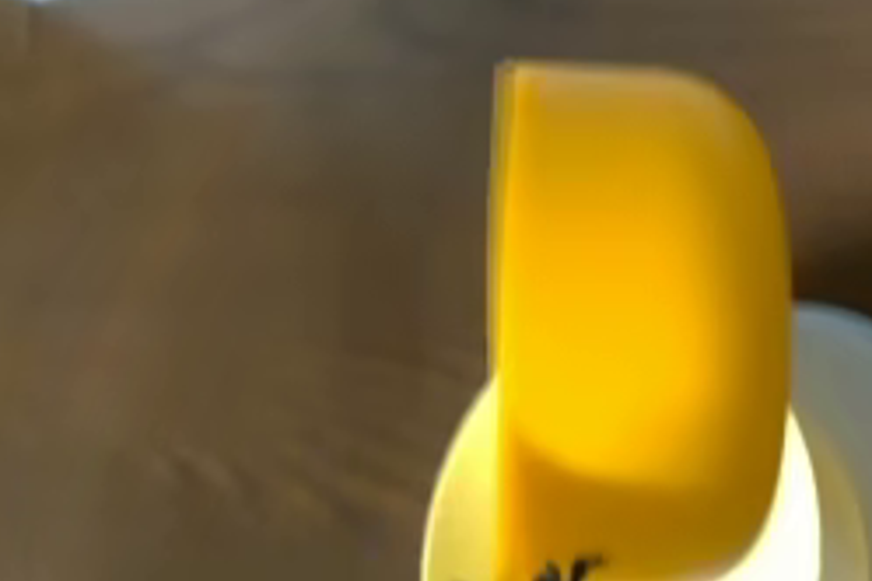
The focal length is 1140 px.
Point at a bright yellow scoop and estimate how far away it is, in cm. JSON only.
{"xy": [642, 288], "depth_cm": 10.9}
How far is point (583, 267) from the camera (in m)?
0.110
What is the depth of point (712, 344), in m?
0.109
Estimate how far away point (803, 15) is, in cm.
38.3
